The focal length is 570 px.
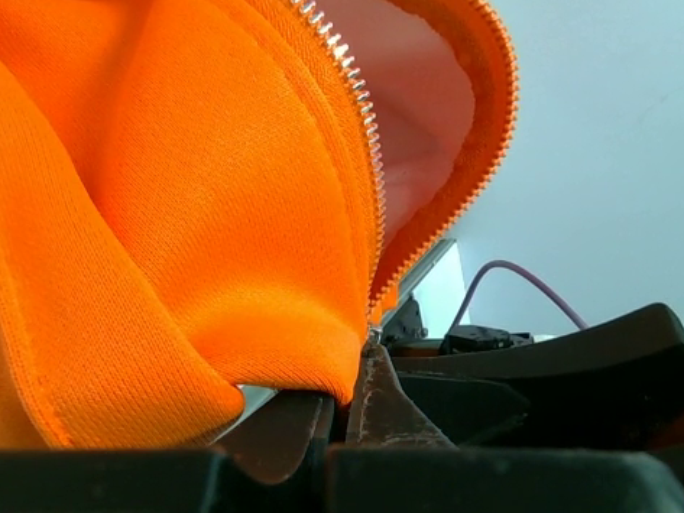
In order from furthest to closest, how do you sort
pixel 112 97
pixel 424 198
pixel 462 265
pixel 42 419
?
pixel 462 265 > pixel 424 198 > pixel 112 97 > pixel 42 419

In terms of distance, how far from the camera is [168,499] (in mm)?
35

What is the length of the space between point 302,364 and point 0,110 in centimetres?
7.8

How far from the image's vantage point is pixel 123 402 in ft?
0.302

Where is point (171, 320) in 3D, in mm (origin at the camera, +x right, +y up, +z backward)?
(-29, -11, -98)

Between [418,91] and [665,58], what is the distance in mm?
582

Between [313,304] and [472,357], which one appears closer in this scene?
[313,304]

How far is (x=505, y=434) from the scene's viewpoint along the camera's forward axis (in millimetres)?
180

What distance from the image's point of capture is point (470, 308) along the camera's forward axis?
0.811m

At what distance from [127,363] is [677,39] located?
0.689m

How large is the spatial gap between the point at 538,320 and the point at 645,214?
7.79 inches

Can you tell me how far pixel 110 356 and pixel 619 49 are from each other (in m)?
0.680

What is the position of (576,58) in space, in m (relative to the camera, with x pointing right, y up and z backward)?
(0.267, 0.226, -0.644)

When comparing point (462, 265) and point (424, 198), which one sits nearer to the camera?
point (424, 198)

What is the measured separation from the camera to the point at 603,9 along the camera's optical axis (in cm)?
61.8

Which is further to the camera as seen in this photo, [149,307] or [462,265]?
[462,265]

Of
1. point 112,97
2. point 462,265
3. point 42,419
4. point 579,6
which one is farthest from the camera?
point 462,265

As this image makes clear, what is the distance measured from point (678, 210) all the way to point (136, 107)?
2.288 ft

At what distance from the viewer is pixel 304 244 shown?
0.377ft

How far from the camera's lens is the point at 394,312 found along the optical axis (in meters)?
0.574

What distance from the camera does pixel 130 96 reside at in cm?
11.5

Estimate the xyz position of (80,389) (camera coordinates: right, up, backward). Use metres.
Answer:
(-0.042, -0.022, -0.093)

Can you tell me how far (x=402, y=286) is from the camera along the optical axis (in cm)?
61.6
